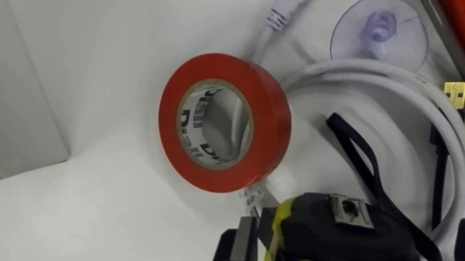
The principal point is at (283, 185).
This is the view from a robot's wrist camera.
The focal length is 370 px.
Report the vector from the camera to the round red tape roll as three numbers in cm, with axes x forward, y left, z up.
(16.9, 3.2, 5.2)
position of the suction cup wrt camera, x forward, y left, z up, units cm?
(17.9, -4.8, 7.5)
